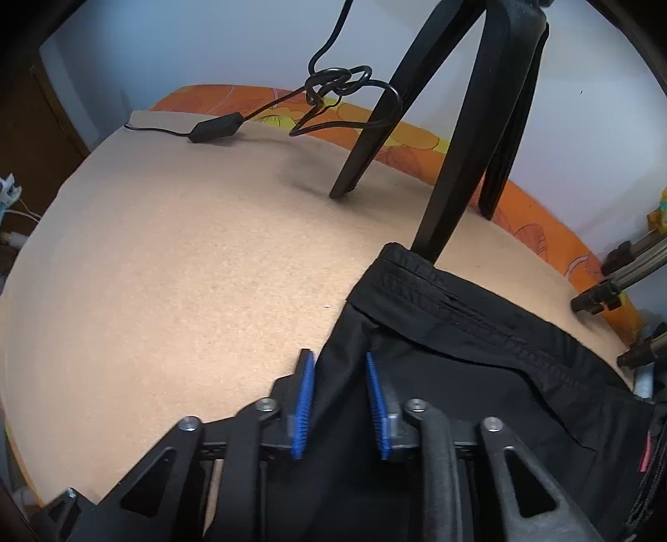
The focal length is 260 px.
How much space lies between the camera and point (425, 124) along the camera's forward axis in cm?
19.1

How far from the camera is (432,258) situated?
132 millimetres

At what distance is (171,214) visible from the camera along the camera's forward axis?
6.00 inches

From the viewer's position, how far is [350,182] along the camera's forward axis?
0.149m

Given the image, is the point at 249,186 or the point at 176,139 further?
the point at 176,139

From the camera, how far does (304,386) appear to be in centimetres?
8.9

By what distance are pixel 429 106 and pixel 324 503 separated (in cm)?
28.7

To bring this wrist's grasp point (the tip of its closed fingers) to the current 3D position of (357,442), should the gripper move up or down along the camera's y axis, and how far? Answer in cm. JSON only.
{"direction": "down", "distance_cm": 3.3}

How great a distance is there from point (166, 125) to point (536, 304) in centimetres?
40.5

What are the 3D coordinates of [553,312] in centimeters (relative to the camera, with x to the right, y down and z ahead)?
(15.5, 1.8, 13.4)

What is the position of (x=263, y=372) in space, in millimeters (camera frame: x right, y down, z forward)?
(-35, 41, 117)

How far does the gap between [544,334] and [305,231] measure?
0.544ft

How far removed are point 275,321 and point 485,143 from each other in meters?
0.125

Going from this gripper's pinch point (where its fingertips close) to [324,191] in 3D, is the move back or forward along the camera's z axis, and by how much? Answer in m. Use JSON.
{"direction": "forward", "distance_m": 0.032}

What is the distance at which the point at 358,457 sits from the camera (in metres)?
0.097

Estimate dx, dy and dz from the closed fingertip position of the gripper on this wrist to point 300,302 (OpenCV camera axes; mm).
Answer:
(-19, -29, 2)

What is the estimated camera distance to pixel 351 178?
0.147 m

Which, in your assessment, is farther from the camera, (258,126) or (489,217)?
(258,126)

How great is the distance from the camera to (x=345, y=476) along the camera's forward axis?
9.3cm

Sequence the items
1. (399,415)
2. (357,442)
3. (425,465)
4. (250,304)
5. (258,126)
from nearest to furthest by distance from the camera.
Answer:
(425,465)
(399,415)
(357,442)
(250,304)
(258,126)

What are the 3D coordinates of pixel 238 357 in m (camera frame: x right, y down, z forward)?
(-0.049, 0.035, 0.119)

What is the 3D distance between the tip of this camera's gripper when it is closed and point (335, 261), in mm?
52

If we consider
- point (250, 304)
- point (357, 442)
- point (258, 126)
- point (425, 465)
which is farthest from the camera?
point (258, 126)

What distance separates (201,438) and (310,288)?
9.1 centimetres

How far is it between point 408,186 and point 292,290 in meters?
0.108

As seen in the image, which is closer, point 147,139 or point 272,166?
point 272,166

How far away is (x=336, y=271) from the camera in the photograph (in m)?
0.139
